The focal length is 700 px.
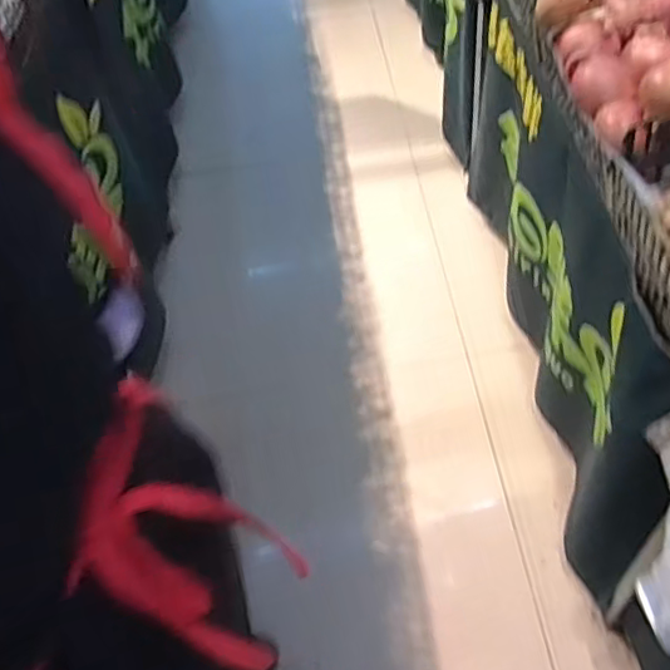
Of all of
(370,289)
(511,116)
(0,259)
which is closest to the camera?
(0,259)

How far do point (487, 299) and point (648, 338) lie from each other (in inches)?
33.98

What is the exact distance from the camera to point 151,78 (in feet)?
6.16

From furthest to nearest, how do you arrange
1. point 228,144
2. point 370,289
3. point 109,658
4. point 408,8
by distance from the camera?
1. point 408,8
2. point 228,144
3. point 370,289
4. point 109,658

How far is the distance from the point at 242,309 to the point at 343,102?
0.96 m

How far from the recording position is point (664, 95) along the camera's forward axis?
2.577ft

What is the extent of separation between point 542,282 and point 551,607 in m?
0.64

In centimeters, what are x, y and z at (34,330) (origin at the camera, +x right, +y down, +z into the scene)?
(-14.5, -0.3, 38.4)

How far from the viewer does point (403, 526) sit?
144.0 centimetres

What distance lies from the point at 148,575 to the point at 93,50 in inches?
53.25

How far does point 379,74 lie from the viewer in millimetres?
2310

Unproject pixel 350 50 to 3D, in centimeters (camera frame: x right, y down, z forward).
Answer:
(6.2, -97.1, 241.4)

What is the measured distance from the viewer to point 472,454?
4.905 ft

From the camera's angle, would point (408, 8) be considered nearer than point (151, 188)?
No

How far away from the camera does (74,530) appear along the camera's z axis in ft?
1.37

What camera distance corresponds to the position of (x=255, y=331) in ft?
5.30

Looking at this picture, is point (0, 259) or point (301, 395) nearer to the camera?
point (0, 259)

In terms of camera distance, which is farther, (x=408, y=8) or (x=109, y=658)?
(x=408, y=8)

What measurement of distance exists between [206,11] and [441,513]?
205.9 cm

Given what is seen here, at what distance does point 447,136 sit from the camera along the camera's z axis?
2.00 meters

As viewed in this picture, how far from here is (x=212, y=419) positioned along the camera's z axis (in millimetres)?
1553

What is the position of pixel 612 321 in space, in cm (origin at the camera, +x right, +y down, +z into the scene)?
(42.6, -2.0, 102.3)

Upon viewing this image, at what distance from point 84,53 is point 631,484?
1.30 metres
